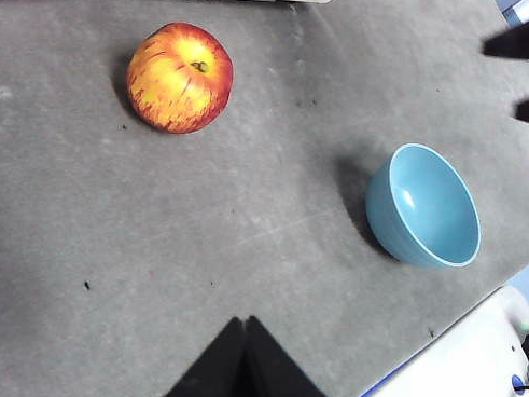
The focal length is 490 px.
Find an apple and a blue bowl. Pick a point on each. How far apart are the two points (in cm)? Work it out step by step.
Apple: pixel (180, 68), depth: about 32.8 cm
Blue bowl: pixel (422, 217), depth: about 50.6 cm
Offset in the image plane: about 24.8 cm
Depth offset = 50.6 - 32.8 = 17.8 cm
Distance = sqrt(offset in the image plane^2 + depth offset^2) = sqrt(24.8^2 + 17.8^2) = 30.5 cm
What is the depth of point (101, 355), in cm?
29.2
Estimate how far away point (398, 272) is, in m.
0.472
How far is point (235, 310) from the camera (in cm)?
35.5
